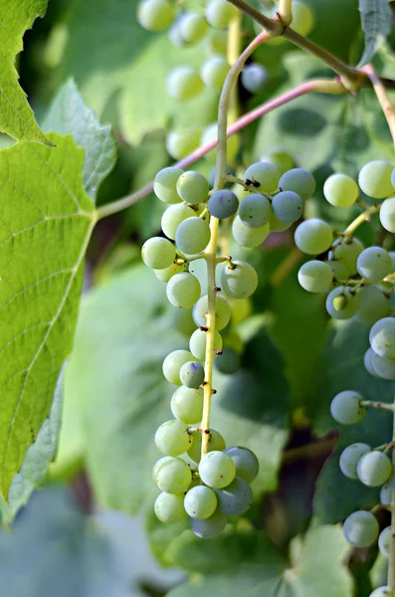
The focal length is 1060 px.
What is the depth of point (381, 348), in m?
0.312
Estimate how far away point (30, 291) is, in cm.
37.3
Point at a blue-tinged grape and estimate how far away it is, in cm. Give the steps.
Position in the image: (235, 497)
Edges: (222, 511), (248, 484)
Size in pixels = √((248 - 222)² + (511 - 484)²) = 37 px
Real size ≈ 1.1 cm
Depth = focal length × real size / size in pixels = 1060 × 1.1 / 37 = 31.5 cm
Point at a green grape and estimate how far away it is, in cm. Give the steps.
Position in the image: (313, 236)
Edges: (295, 239), (332, 234)
Size in pixels = √((332 - 295)² + (239 - 234)²) = 37 px
Real size ≈ 1.2 cm
Depth = focal length × real size / size in pixels = 1060 × 1.2 / 37 = 34.4 cm
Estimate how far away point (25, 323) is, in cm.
37.0
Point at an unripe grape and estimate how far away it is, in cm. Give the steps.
Position in the image: (361, 528)
Edges: (358, 546), (363, 510)
Size in pixels = √((363 - 358)² + (546 - 510)²) = 36 px
Real size ≈ 1.1 cm
Depth = focal length × real size / size in pixels = 1060 × 1.1 / 36 = 32.4 cm
